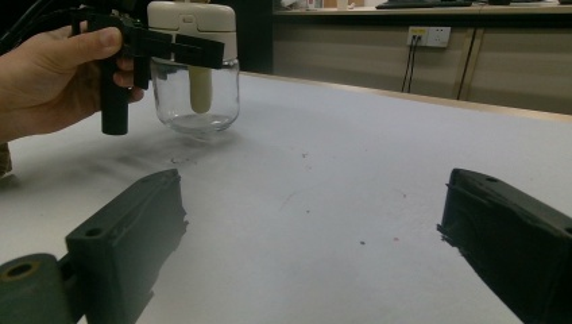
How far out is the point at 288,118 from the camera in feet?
1.26

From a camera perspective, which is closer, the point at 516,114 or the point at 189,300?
the point at 189,300

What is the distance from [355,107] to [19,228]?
14.66 inches

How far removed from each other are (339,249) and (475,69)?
1.43 metres

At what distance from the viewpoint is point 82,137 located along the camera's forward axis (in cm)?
36.5

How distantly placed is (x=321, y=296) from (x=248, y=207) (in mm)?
92

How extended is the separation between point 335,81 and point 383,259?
1588mm

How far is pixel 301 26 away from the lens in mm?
1627

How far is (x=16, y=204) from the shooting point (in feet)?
0.80

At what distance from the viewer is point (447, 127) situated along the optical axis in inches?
13.21

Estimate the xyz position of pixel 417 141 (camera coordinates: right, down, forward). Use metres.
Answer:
(0.140, -0.022, 0.310)

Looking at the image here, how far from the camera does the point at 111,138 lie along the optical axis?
35.5 centimetres

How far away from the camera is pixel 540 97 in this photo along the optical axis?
1186 mm

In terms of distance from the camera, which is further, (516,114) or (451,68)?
(451,68)

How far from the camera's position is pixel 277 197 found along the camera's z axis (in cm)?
23.5

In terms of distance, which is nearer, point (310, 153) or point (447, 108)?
point (310, 153)

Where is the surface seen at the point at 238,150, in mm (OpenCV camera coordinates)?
(-50, -12, 310)
